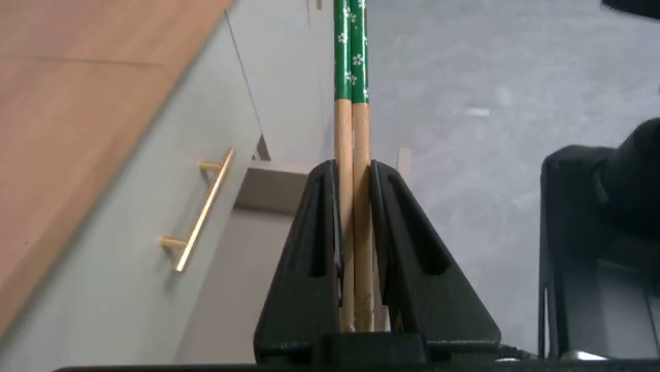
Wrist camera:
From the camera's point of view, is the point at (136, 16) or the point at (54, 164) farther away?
the point at (136, 16)

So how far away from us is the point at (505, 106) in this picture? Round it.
43 inches

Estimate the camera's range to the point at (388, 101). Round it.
44 inches

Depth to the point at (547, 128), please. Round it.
42 inches

